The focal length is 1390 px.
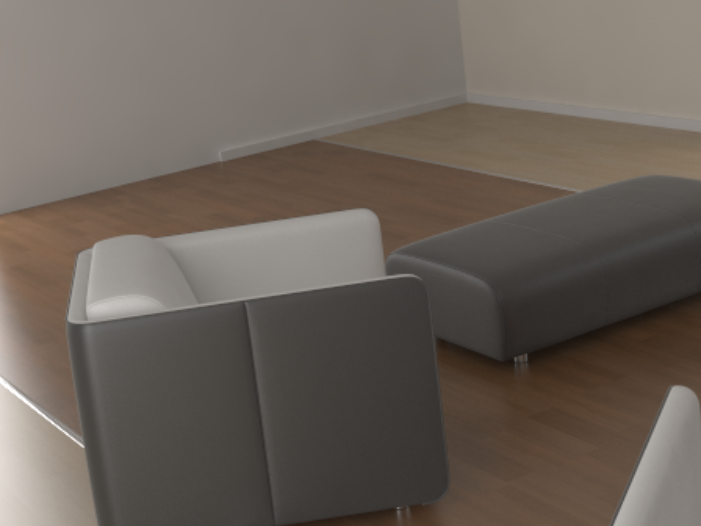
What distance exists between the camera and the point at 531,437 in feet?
13.5

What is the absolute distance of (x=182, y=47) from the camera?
809cm

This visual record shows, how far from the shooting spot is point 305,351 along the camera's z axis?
3503mm

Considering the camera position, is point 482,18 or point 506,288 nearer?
point 506,288

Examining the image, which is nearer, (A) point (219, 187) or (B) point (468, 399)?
(B) point (468, 399)

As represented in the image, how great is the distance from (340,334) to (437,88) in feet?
19.2

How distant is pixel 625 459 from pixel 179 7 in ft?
16.1

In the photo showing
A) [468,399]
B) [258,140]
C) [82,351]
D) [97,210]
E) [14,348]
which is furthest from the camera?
[258,140]

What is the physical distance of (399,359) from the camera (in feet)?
11.6

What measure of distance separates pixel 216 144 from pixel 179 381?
4.98 metres

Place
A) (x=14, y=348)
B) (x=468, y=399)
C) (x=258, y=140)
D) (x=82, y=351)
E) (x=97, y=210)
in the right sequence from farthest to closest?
(x=258, y=140) > (x=97, y=210) > (x=14, y=348) > (x=468, y=399) > (x=82, y=351)

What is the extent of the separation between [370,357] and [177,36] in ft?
16.1

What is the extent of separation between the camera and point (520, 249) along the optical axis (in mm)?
4704

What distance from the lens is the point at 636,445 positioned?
3990mm

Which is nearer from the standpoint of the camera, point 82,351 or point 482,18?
point 82,351

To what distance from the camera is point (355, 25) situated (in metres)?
8.73

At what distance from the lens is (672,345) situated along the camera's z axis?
4685 millimetres

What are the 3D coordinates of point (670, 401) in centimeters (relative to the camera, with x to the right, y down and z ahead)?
(58, 25, 259)

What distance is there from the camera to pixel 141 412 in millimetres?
3480

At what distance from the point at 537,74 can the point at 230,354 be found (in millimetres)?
5567

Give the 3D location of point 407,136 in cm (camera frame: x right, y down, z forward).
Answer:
(34, -76, 842)

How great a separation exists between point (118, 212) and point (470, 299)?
3.26 meters

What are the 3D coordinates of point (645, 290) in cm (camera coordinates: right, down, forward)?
(99, 9, 479)
